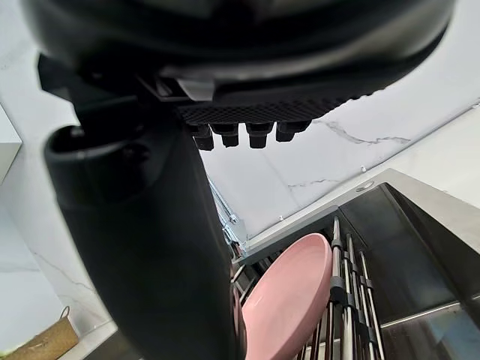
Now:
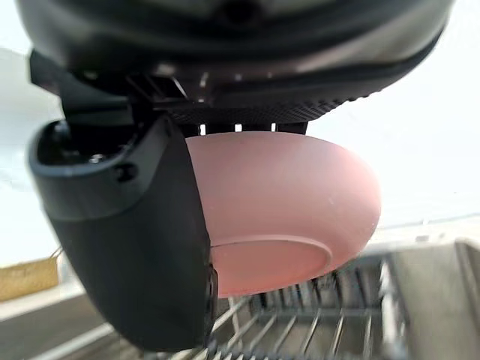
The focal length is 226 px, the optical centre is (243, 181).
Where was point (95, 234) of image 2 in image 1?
on the gripper
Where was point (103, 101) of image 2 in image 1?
on the gripper
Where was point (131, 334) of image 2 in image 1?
on the gripper
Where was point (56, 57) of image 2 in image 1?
on the gripper
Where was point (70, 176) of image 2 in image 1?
on the gripper
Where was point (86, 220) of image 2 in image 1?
on the gripper
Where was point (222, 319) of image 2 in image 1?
hidden
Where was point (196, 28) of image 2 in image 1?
on the gripper
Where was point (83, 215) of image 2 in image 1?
on the gripper
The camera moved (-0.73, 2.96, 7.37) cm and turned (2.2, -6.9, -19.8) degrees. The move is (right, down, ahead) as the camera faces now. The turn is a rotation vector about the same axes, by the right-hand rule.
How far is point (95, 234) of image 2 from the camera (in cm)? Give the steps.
Same point in image 1: it moves with the camera, so can't triangulate
Depth ≈ 4.8 cm
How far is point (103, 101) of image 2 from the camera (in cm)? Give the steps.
Same point in image 1: it moves with the camera, so can't triangulate
Depth ≈ 5.4 cm
